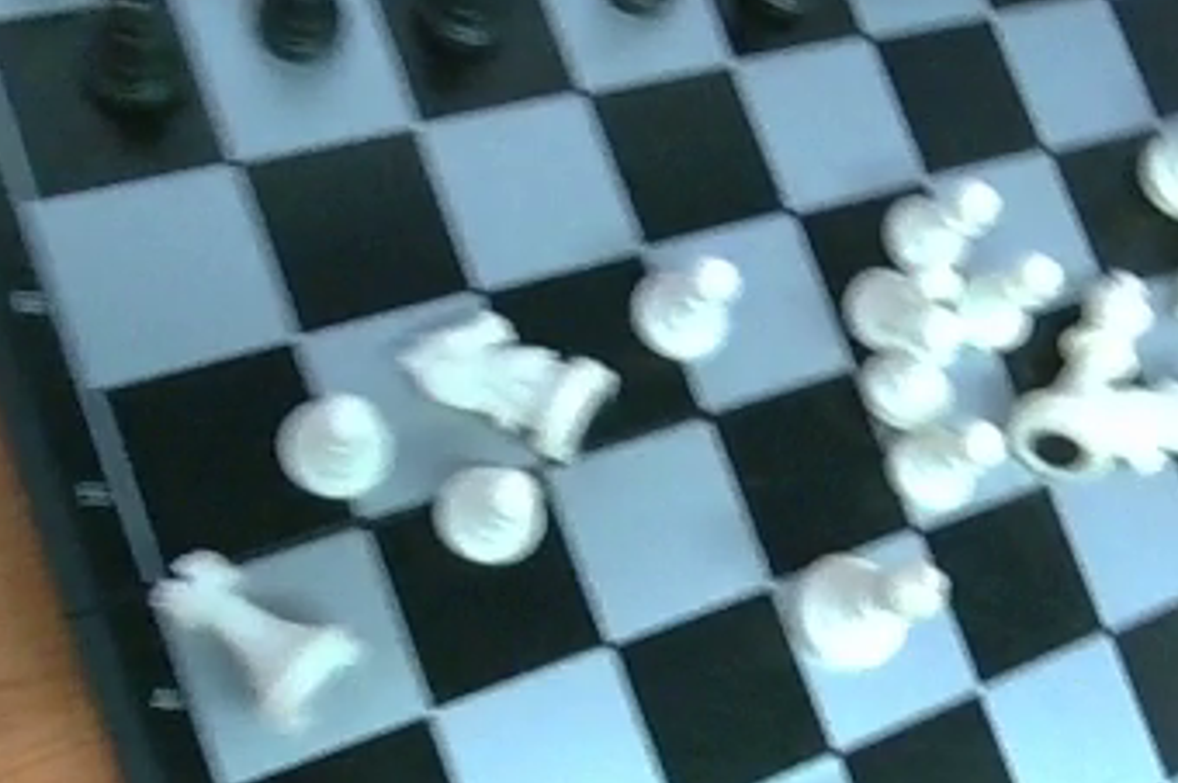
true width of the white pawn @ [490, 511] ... 2 cm.
